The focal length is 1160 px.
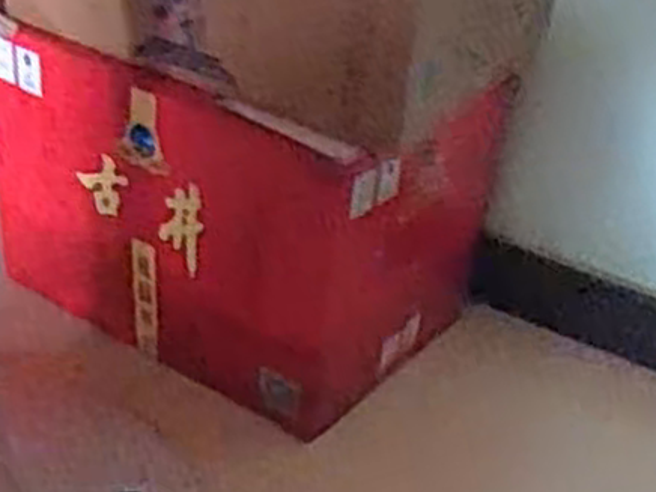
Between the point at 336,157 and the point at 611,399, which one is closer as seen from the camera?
the point at 336,157

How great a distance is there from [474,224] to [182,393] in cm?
34.0

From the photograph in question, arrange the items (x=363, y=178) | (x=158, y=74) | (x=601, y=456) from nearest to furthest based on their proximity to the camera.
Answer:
(x=363, y=178)
(x=158, y=74)
(x=601, y=456)

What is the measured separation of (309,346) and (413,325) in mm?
97

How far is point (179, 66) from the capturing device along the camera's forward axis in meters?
0.952

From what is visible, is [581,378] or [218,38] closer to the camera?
[218,38]

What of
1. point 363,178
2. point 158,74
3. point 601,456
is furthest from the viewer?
point 601,456

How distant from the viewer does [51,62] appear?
1.022 m

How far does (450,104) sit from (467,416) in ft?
0.950

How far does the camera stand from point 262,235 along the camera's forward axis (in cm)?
96.9

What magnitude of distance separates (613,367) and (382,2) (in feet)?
1.572

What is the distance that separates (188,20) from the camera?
92.6cm

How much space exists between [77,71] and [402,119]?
302mm

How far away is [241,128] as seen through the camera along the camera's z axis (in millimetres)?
924

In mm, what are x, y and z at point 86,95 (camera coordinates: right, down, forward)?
(-207, -129, 1013)

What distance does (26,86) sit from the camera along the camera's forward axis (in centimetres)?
104.2

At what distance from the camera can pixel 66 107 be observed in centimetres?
102.4

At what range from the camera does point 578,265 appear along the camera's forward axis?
117.9 cm

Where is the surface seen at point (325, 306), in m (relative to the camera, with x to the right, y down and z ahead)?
(-0.002, 0.053, 1.025)

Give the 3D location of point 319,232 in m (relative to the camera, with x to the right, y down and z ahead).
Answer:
(-0.007, -0.011, 0.945)

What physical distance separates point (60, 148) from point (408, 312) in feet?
1.116

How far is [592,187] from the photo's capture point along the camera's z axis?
116.0 cm

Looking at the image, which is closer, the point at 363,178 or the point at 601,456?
the point at 363,178
